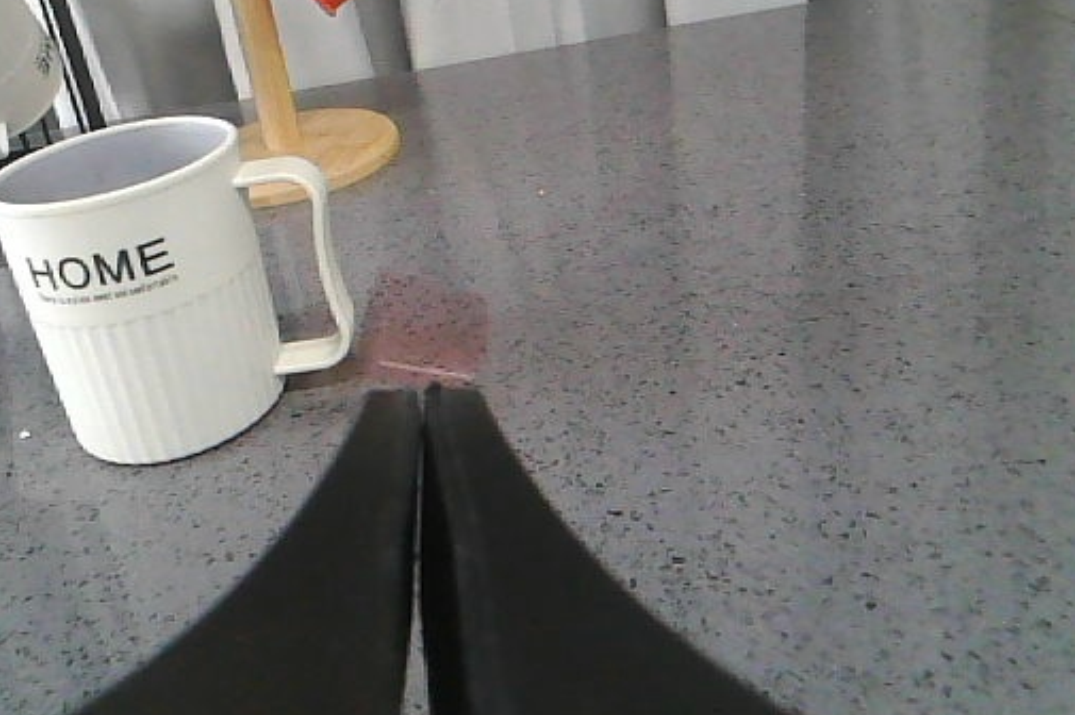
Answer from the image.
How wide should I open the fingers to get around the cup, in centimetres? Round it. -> 10 cm
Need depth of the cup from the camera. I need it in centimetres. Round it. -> 32 cm
